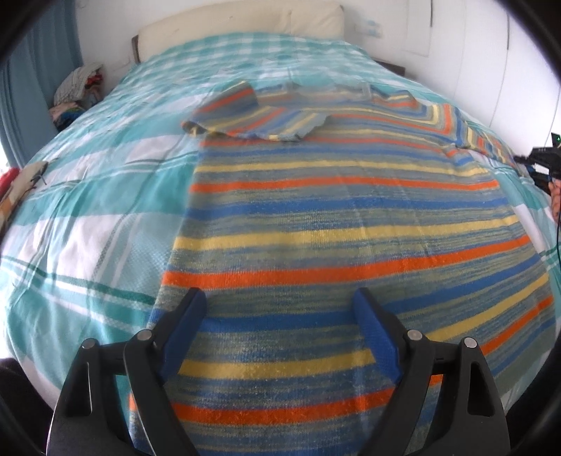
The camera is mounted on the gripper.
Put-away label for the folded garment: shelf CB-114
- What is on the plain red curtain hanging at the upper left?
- The curtain at the upper left is blue, not red, and nothing can be seen attached to it.
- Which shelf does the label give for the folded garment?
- Shelf CB-114
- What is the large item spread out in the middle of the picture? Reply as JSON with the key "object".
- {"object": "striped long-sleeved top"}
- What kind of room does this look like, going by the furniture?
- It looks like a bedroom, with a bed filling most of the view.
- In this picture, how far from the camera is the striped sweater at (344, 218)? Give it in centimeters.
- Approximately 14.1 centimeters.
